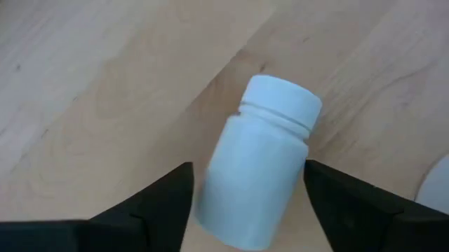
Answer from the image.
[request] what sideways move puts the gripper in line with the pill bottle seen at (261, 164), in metres?
[reply] right 0.004
[request] i need the depth for the pill bottle seen at (261, 164)
Measure in metres.
[reply] 0.091
